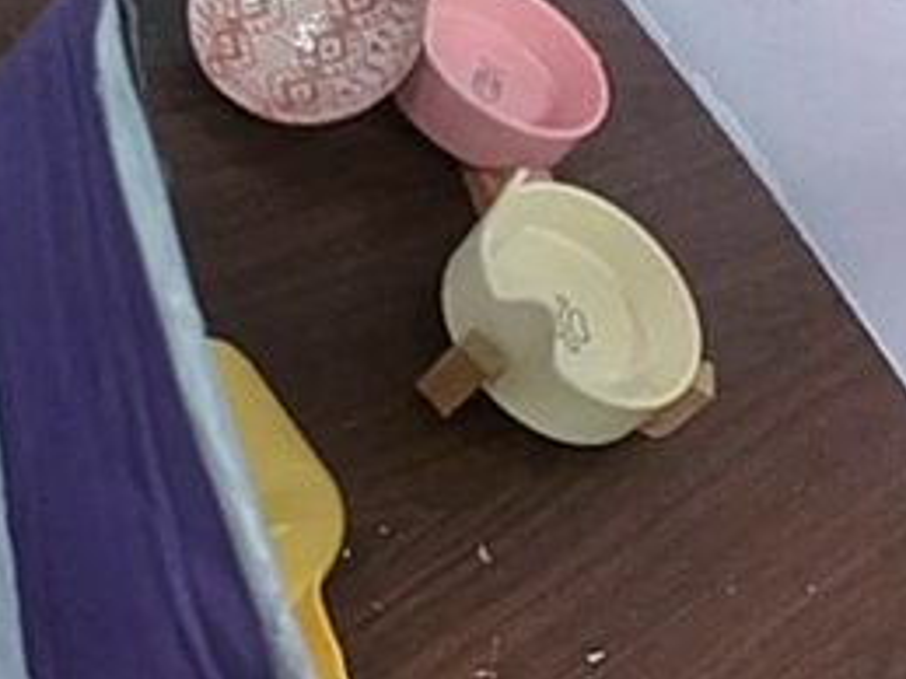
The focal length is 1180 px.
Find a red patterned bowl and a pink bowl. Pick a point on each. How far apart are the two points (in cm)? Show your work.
Red patterned bowl: at (306, 1), depth ≈ 58.9 cm
Pink bowl: at (470, 106), depth ≈ 58.8 cm
Difference in the image plane ≈ 10.1 cm
Depth difference = 58.9 - 58.8 = 0.1 cm
Distance = √(difference in the image plane² + depth difference²) = √(10.1² + 0.1²) = 10.1 cm
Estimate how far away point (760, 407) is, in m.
0.653
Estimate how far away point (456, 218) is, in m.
0.613
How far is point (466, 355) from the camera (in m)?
0.508
